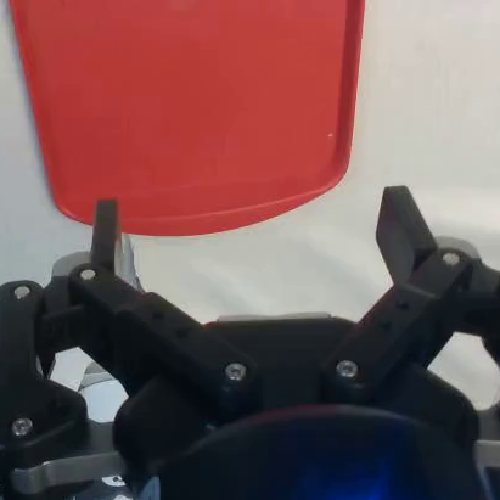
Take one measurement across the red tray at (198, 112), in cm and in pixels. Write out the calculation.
Real size ~ 25.9 cm
Edge pixels: (35, 117), (352, 117)
Size in pixels = 352 - 35 = 317 px
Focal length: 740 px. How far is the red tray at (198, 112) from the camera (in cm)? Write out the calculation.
Distance from the camera = focal length * real size / size in pixels = 740 * 25.9 / 317 = 60.5 cm
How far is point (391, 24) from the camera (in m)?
0.572
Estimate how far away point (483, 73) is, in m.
0.603
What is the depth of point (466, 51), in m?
0.590
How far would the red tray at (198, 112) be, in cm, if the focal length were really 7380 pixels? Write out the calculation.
Distance from the camera = focal length * real size / size in pixels = 7380 * 25.9 / 317 = 603.0 cm
